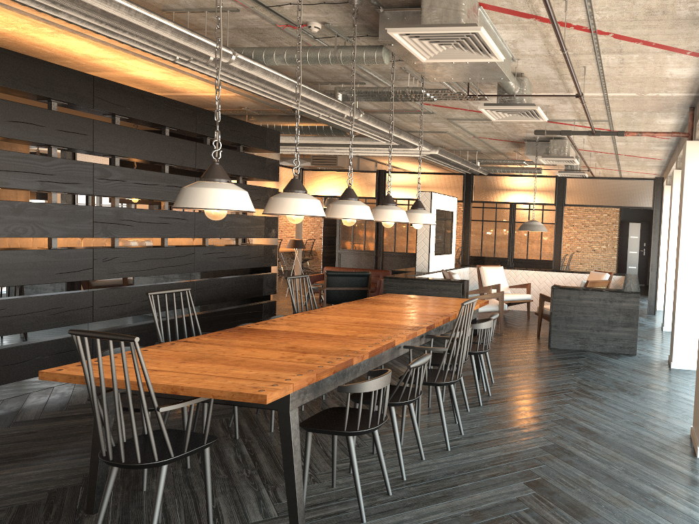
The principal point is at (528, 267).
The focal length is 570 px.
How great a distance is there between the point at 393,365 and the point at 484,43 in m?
3.80

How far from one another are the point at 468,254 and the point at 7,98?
24.6 feet

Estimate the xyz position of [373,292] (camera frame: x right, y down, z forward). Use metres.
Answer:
(-3.09, 0.49, 11.25)

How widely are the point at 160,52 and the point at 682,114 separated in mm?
5519

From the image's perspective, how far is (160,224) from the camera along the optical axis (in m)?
5.87

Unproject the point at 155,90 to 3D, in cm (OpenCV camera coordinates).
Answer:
(-472, -223, 715)

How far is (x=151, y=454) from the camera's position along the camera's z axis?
2496 millimetres

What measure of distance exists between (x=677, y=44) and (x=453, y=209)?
612 centimetres

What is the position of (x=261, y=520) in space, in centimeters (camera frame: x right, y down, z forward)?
(-135, 128, 287)

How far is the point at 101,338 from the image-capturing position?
90.8 inches

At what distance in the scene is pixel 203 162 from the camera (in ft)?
21.0

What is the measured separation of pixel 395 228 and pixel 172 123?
297 inches

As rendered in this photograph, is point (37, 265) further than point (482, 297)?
No

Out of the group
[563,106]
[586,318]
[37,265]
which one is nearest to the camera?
[37,265]

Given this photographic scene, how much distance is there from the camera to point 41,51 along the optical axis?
564cm

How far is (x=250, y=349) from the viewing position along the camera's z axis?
3.19m

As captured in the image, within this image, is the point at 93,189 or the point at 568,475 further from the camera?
the point at 93,189

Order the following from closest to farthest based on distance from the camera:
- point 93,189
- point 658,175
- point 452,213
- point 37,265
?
point 37,265 → point 93,189 → point 452,213 → point 658,175

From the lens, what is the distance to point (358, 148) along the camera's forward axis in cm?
874

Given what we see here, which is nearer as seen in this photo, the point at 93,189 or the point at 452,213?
the point at 93,189

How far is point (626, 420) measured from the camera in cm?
471

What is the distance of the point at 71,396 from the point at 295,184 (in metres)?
3.14

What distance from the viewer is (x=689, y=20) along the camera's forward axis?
4.09 meters
